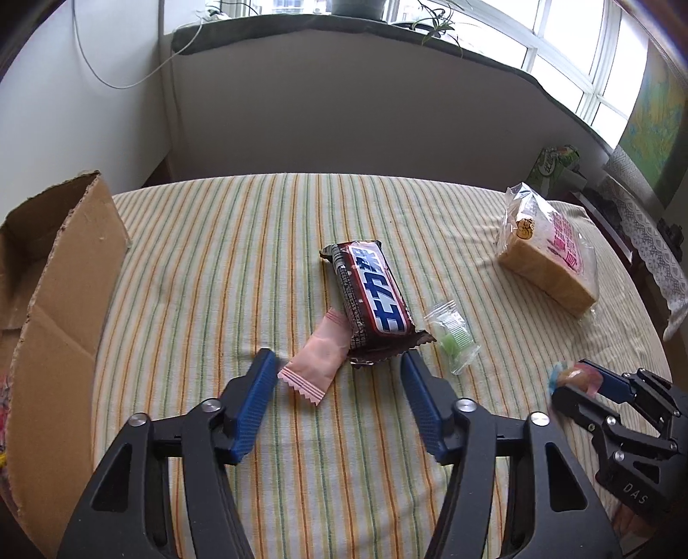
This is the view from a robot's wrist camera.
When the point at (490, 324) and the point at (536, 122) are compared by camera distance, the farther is the point at (536, 122).
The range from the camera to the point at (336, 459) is 9.6 centimetres.
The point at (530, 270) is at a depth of 16.6 centimetres.
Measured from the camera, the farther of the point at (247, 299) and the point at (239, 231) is the point at (239, 231).
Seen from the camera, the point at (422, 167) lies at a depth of 64.4 centimetres.
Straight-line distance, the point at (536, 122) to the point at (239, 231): 87.3 centimetres.
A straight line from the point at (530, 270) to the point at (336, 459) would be 18.7 centimetres long.
